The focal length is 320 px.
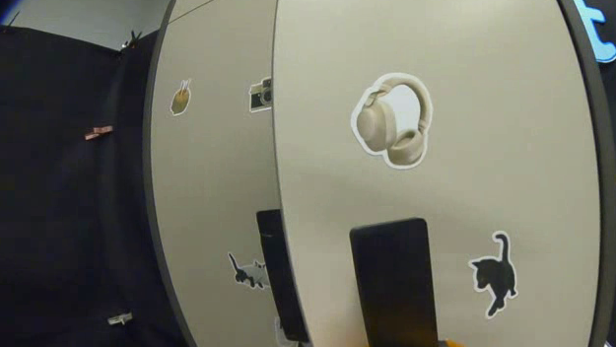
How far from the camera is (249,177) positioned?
29.2 centimetres

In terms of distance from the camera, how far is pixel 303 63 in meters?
0.15

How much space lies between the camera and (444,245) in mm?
143

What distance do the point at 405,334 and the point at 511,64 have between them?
7.46 inches

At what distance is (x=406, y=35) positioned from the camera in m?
0.15

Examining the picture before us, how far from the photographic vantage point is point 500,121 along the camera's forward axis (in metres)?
0.16

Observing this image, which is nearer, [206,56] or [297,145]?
[297,145]

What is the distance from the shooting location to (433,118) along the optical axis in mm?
152

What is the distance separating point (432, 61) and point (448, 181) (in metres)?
0.08

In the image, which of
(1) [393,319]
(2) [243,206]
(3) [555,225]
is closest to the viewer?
(1) [393,319]

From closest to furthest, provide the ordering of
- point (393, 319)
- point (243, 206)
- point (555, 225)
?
point (393, 319) < point (555, 225) < point (243, 206)

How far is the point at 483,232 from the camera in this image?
0.15 metres

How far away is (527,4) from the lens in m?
0.17

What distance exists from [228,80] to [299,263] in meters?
0.24

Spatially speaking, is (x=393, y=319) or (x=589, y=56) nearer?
(x=393, y=319)

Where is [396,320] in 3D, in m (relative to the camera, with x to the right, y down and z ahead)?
(0.032, 0.066, 0.110)

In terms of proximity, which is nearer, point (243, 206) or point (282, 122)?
point (282, 122)

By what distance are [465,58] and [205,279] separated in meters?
0.31

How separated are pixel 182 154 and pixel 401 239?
0.26m

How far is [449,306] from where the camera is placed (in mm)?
137

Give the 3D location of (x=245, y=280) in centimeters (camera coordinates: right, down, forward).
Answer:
(-6.5, 11.1, 28.6)

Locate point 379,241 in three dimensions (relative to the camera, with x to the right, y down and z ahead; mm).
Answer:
(27, 29, 115)
